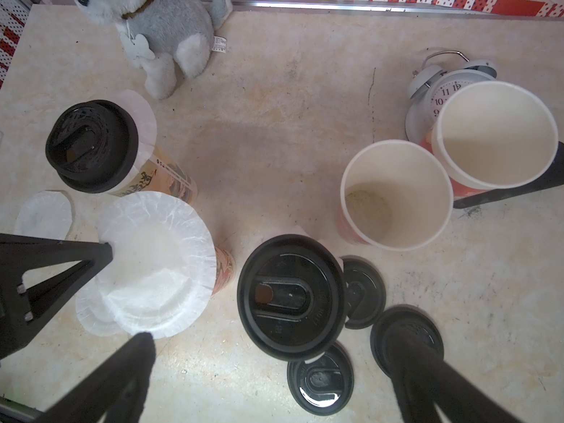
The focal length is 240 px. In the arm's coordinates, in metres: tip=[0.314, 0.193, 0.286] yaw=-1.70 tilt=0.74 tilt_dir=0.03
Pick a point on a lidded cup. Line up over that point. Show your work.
Lidded cup: pixel (290, 297)
Where the gripper would land: (286, 320)
Error right in the image ≈ 0.003 m
Error up in the image ≈ 0.016 m
Image right, in the arm's axes = (cos(yaw), sin(yaw)) = (cos(-1.70), sin(-1.70)) = (-0.129, -0.992)
Image up, in the arm's axes = (-sin(yaw), cos(yaw)) = (0.992, -0.129)
Move = error right × image right + error up × image up = 0.003 × (-0.129, -0.992) + 0.016 × (0.992, -0.129) = (0.015, -0.005) m
Target = tip + move = (0.314, 0.193) + (0.015, -0.005) = (0.329, 0.188) m
Distance to move = √(0.015² + (-0.005)²) = 0.016 m
Lined up to begin with (within 0.02 m)? 0.016 < 0.02, so yes
